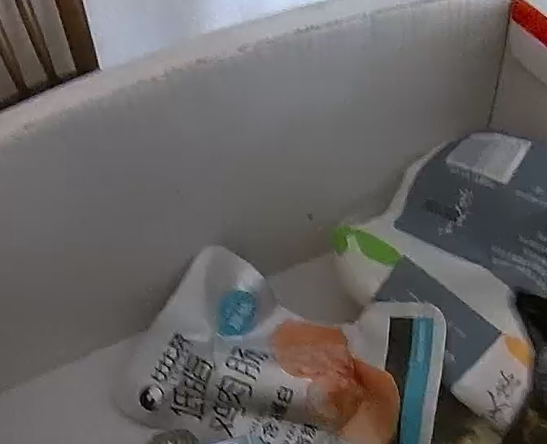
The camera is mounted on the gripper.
Q: Depth reading at the white chicken pouch at (251, 374)? No need to be exact.
A: Approximately 0.20 m.
Q: Check if point (339, 347) is closer to camera than the open white cardboard box at (50, 210).
A: Nope
Q: Is it more than 0.1 m from the camera to the grey-and-white bag at (514, 226)?
A: Yep
Q: Can you tell me which is farther away, point (134, 32) or point (267, 409)?
A: Point (134, 32) is farther.
Q: Is point (229, 3) or is point (466, 181) the farther one from the camera?
A: point (229, 3)
Q: What's the camera's distance to point (364, 428)? No need to be exact.
A: I'd estimate 0.19 m.
